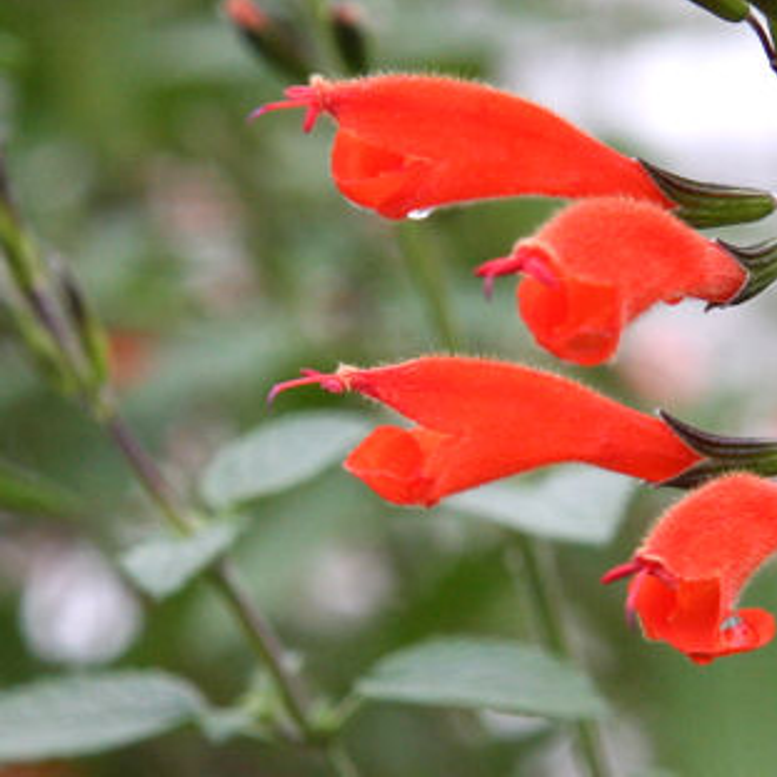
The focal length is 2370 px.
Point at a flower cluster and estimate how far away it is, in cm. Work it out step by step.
Pixel: (570, 326)
Edges: (390, 76), (760, 645)
Span in the image = √((760 − 390)² + (645 − 76)²) = 679 px
True span ≈ 5.2 cm
Distance = focal length × true span / span in the image = 2370 × 5.2 / 679 = 18.2 cm
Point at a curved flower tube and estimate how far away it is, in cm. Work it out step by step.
Pixel: (490, 425)
Edges: (271, 395), (695, 455)
Span in the image = √((695 − 271)² + (455 − 395)²) = 428 px
True span ≈ 3.3 cm
Distance = focal length × true span / span in the image = 2370 × 3.3 / 428 = 18.3 cm
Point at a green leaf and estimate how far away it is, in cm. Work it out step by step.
Pixel: (483, 678)
Edges: (361, 678), (595, 690)
Span in the image = √((595 − 361)² + (690 − 678)²) = 234 px
True span ≈ 2.1 cm
Distance = focal length × true span / span in the image = 2370 × 2.1 / 234 = 21.3 cm
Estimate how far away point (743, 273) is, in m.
0.182
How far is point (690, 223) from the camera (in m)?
0.185
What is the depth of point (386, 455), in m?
0.180
